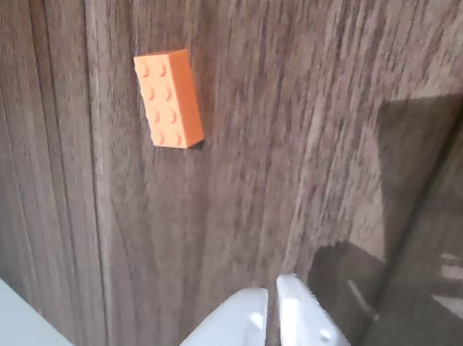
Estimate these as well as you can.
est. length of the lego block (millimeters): 34
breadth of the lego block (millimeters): 20
